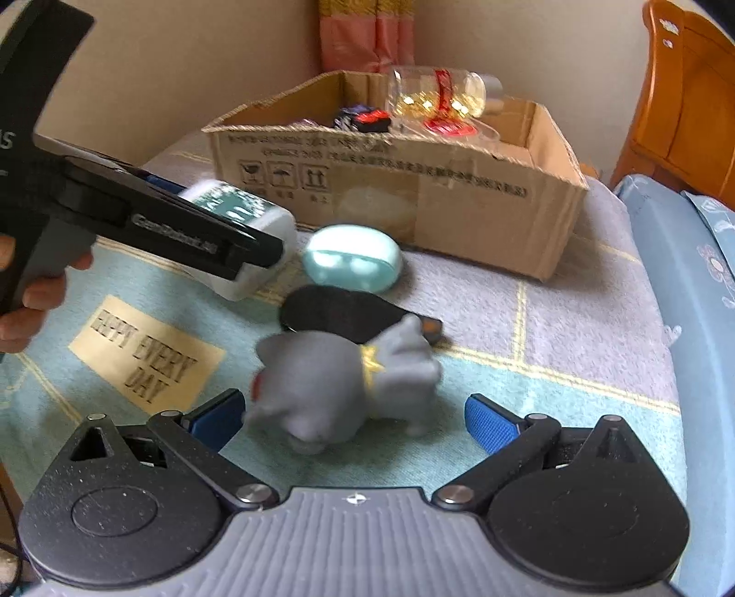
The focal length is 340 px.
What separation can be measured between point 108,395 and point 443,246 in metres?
0.23

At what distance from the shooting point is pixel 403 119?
9.68 inches

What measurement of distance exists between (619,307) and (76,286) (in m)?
0.43

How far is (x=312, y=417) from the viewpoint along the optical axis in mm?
113

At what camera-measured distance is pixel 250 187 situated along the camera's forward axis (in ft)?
0.74

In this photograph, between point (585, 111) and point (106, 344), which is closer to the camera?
point (106, 344)

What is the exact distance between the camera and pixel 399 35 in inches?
24.99

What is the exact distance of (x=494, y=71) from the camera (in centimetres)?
80.3

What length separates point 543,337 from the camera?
185 millimetres

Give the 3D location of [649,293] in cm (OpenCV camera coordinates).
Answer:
(24.9, -1.9, 21.3)

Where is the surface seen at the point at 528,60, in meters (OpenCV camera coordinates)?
(0.522, -0.784, 0.731)

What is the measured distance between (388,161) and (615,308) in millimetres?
193

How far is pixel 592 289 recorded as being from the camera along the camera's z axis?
212mm

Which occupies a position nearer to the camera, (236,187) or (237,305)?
(237,305)

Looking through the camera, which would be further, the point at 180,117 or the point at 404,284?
the point at 180,117

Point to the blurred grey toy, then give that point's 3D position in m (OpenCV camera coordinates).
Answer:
(339,385), at (-0.007, 0.024, 0.115)

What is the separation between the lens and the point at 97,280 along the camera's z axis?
0.21 metres

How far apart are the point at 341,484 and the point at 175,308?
148 millimetres
